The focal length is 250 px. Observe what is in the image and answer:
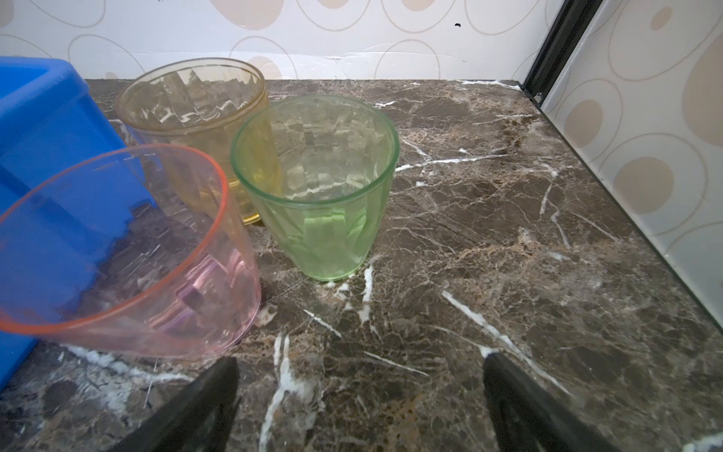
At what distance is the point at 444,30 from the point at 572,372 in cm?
39.8

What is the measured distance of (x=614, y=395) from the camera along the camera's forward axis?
0.479ft

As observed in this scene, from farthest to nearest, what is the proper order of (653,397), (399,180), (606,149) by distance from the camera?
(606,149) → (399,180) → (653,397)

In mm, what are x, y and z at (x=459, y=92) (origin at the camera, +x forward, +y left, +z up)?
(343, -132, 166)

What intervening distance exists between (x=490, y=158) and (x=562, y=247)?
0.107m

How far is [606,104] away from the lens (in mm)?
311

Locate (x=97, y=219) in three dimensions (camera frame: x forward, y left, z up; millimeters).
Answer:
(128, 134, 2)

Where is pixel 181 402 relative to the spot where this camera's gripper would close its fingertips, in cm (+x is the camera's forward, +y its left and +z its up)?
(-2.4, 4.9, 0.4)

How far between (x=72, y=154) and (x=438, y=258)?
0.818ft

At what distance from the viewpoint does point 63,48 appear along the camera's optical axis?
0.354 metres

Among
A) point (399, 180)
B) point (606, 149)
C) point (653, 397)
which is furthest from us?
point (606, 149)

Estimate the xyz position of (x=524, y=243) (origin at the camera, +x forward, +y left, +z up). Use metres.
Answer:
(0.205, -0.132, -0.015)

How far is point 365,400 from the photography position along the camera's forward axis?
14.2cm

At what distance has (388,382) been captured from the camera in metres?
0.147

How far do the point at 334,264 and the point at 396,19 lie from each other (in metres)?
0.350

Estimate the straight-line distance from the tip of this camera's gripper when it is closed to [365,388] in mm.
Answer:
64

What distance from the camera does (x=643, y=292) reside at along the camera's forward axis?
0.600 ft

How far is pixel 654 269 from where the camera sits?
193mm

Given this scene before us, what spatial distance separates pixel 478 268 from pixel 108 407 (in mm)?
241

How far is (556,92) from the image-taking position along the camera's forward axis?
384 millimetres

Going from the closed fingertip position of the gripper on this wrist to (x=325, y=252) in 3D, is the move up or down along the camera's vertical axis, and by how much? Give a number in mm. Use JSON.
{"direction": "up", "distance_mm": 35}

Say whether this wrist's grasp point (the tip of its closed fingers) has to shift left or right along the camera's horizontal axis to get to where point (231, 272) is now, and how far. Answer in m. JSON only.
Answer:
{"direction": "left", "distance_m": 0.058}

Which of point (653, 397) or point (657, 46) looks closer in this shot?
point (653, 397)

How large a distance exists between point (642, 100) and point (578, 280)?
0.773 feet

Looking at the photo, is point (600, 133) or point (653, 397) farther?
point (600, 133)

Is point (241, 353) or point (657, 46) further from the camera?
point (657, 46)

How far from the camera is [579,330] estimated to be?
167 mm
